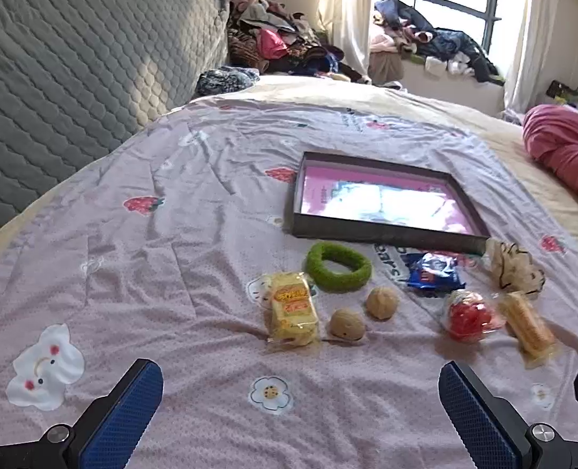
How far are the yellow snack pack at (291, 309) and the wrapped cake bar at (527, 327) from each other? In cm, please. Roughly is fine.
26
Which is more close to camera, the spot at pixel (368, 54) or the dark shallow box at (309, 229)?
dark shallow box at (309, 229)
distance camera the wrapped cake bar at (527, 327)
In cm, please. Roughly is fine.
28
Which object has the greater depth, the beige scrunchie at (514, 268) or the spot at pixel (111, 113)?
spot at pixel (111, 113)
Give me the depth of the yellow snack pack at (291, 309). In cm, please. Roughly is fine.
31
